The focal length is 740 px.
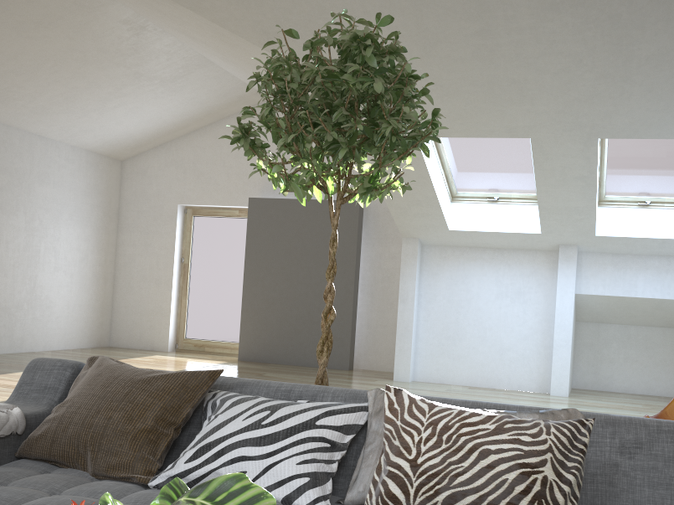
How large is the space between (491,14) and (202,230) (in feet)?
22.4

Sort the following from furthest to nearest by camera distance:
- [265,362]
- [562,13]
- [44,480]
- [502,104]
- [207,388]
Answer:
[265,362]
[502,104]
[562,13]
[207,388]
[44,480]

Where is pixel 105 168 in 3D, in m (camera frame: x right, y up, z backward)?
(-3.31, 1.20, -11.19)

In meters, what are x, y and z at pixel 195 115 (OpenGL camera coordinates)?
(-1.94, 1.89, -10.64)

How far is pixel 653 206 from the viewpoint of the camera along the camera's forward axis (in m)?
7.72

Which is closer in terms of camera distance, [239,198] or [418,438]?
[418,438]

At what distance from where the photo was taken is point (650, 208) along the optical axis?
7.73m

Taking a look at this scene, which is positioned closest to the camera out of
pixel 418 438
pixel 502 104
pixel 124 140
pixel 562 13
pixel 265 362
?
pixel 418 438

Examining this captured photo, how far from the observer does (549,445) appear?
1740 mm

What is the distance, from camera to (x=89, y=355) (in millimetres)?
9869

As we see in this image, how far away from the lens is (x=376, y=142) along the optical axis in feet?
8.59

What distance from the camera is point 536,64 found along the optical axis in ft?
18.6

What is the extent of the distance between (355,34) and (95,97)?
7.61 meters

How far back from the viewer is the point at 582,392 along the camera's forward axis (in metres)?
8.64

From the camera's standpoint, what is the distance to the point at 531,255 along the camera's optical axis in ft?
27.9

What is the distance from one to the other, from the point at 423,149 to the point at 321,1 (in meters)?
3.13

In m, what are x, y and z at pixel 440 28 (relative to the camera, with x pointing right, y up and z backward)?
(0.77, 1.66, -5.55)

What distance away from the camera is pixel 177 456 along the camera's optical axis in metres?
2.33

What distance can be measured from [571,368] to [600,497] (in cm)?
697

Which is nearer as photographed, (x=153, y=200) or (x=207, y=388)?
(x=207, y=388)

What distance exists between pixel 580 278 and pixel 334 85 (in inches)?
255

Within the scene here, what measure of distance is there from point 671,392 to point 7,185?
8.45 m
